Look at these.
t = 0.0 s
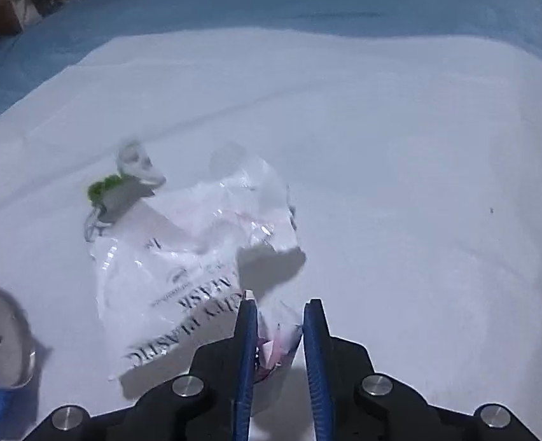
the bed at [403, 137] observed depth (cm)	28
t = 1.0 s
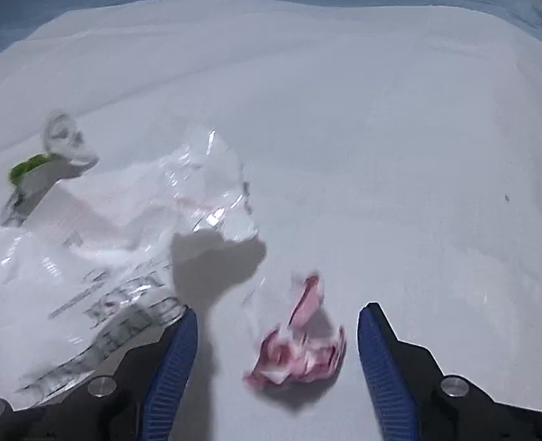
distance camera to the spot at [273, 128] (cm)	22
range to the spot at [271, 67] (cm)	27
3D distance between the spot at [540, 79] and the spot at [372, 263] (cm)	24
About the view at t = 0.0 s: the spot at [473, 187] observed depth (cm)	23
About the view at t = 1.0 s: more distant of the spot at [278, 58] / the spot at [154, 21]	spot at [154, 21]
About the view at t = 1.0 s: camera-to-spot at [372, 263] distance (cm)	15
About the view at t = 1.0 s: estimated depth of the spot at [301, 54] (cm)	29
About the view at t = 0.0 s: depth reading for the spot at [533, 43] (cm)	39
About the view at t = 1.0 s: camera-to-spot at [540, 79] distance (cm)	25
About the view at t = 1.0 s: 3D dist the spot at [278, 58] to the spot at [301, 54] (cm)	2
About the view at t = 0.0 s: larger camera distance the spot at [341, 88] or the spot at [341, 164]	spot at [341, 88]
